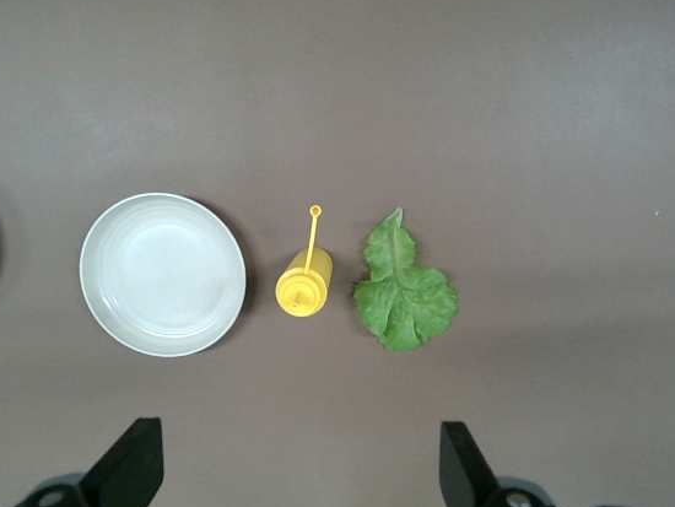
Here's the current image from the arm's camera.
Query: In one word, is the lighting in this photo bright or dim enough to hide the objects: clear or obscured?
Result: Clear
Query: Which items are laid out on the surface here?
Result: White plate, yellow bottle, green leaf
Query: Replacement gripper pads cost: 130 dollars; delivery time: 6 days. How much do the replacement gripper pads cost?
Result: 130 dollars
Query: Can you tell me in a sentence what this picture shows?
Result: A white plate, a yellow squeeze bottle and a green leaf sit in a row on a plain grey-brown surface, with two dark gripper fingers at the bottom edge.
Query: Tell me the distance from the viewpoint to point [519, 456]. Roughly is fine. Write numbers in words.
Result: Sixty-one centimetres
